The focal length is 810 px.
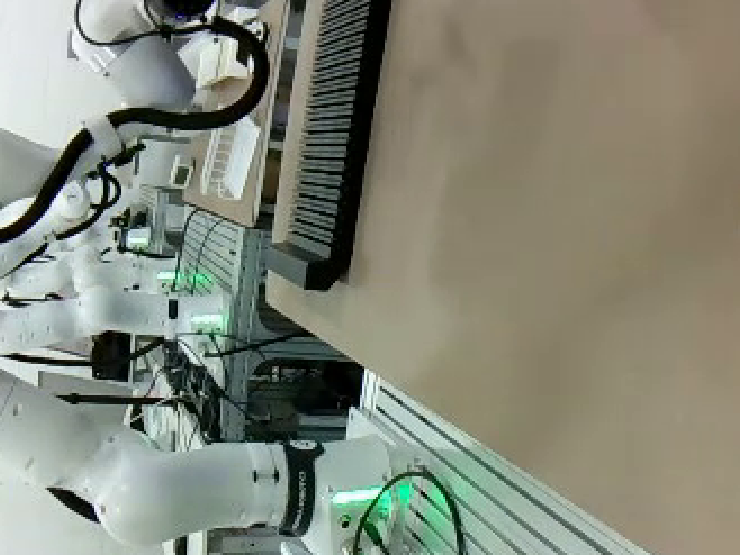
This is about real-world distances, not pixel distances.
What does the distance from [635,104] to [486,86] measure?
0.632ft

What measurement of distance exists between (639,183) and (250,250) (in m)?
1.680

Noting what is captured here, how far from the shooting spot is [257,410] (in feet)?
7.895

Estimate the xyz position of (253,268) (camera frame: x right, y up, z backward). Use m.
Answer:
(-0.303, 0.026, -2.083)

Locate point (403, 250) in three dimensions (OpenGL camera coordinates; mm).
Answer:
(32, 26, -761)

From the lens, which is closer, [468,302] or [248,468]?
[468,302]

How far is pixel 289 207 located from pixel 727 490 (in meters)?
0.748

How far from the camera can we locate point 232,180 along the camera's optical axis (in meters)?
2.121

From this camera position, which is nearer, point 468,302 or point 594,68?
point 594,68

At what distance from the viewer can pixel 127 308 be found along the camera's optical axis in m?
2.121

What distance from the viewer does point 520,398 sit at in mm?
555

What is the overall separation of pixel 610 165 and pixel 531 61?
0.136 metres

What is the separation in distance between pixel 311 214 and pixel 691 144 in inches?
23.14

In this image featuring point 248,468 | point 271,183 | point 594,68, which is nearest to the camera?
point 594,68

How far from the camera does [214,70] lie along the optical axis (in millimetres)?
2391

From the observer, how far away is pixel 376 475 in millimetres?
1039

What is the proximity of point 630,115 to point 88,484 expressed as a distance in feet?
2.467

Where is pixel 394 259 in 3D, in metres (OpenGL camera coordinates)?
(0.024, 0.018, -0.780)

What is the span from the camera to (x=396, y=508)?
1026 mm

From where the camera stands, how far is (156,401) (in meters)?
2.606

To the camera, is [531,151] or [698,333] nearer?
[698,333]

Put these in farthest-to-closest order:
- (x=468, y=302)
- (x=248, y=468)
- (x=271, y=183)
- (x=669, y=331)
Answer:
(x=271, y=183)
(x=248, y=468)
(x=468, y=302)
(x=669, y=331)

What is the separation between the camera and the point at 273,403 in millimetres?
2482
